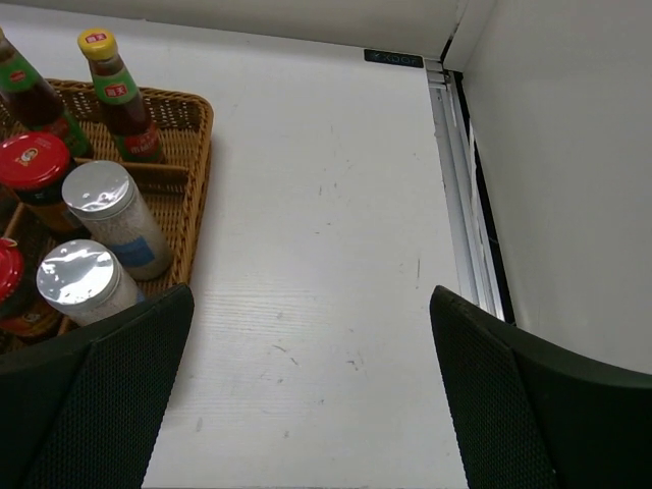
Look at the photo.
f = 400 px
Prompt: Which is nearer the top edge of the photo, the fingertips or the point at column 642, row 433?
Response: the fingertips

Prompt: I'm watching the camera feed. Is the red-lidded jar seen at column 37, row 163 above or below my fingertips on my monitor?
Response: above

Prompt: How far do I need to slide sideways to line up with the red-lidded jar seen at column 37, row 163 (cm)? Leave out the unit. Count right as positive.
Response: -27

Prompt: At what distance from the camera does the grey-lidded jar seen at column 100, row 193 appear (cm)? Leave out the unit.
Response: 35

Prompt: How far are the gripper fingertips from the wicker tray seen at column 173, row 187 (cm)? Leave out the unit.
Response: 43

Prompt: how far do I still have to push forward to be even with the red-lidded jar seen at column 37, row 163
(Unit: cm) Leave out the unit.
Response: 21

